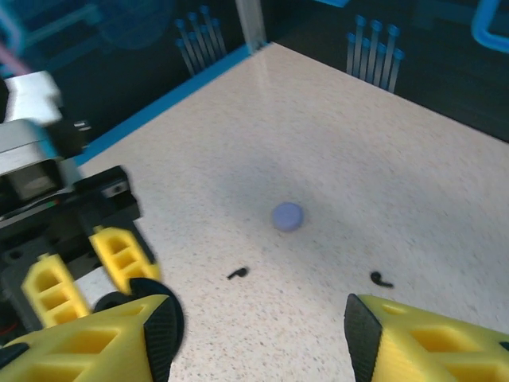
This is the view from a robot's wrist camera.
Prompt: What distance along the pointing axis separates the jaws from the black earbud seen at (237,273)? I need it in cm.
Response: Something like 30.1 centimetres.

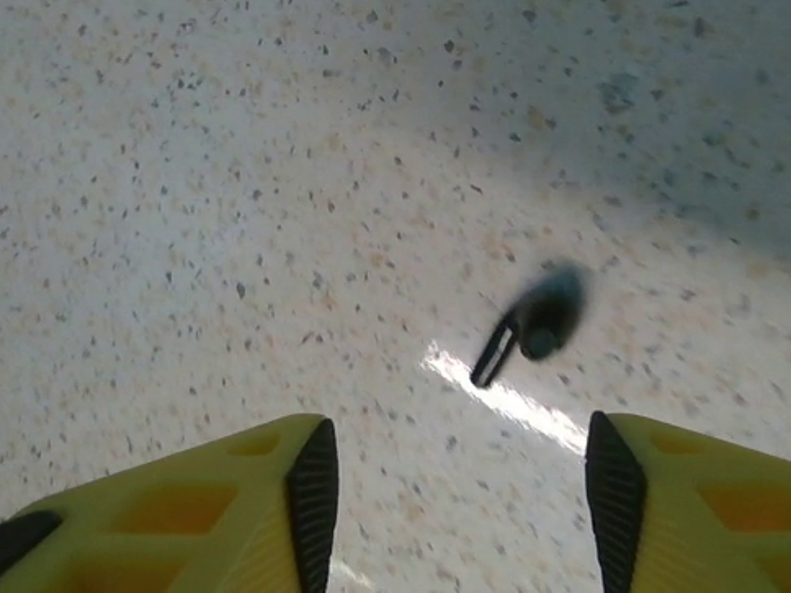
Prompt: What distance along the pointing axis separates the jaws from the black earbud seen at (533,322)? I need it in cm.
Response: Something like 4.3 centimetres.

